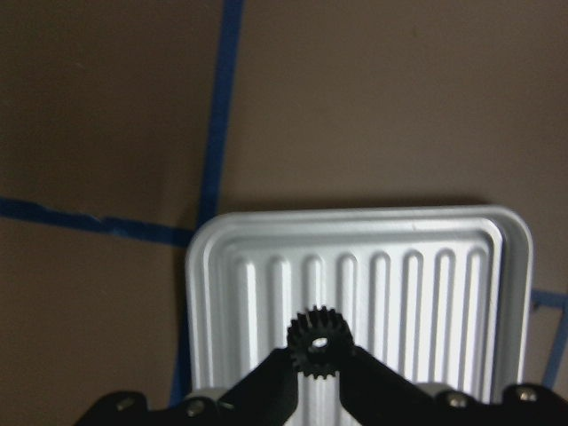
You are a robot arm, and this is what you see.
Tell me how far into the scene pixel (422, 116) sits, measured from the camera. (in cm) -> Depth: 23.0 cm.
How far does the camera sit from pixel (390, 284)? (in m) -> 0.243 m or so.
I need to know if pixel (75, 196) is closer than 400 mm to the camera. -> Yes.
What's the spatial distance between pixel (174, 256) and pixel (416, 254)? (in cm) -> It comes to 13.8 cm.
